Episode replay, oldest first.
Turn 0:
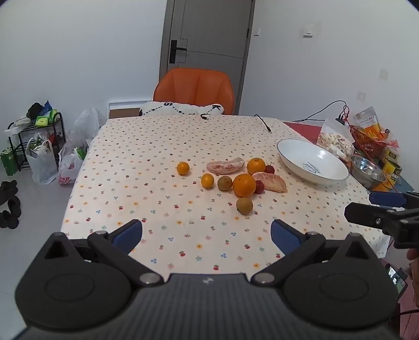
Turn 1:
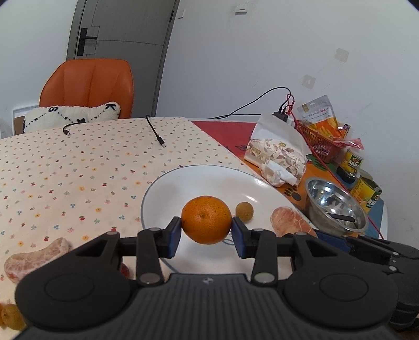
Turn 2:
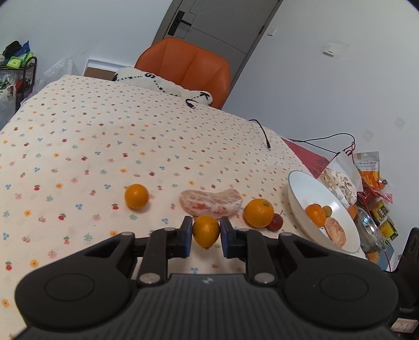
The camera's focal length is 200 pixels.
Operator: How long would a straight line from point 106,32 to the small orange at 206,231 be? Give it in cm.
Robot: Approximately 172.6 cm.
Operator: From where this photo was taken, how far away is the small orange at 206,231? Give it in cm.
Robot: I'd estimate 13.6 cm.
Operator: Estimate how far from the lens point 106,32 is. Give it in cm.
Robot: About 112.3 cm from the camera.
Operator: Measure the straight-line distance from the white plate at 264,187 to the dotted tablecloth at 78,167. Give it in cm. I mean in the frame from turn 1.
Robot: About 31.0 cm.
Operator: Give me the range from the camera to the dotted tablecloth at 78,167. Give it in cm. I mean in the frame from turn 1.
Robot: I'd estimate 27.8 cm.
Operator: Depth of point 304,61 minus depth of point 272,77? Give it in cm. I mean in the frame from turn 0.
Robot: -37.8 cm.
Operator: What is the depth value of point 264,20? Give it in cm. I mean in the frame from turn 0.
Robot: It's roughly 142.7 cm from the lens.
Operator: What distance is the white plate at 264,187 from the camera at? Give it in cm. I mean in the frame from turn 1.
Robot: Approximately 29.5 cm.
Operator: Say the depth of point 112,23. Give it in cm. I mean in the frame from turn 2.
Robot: About 109.1 cm.
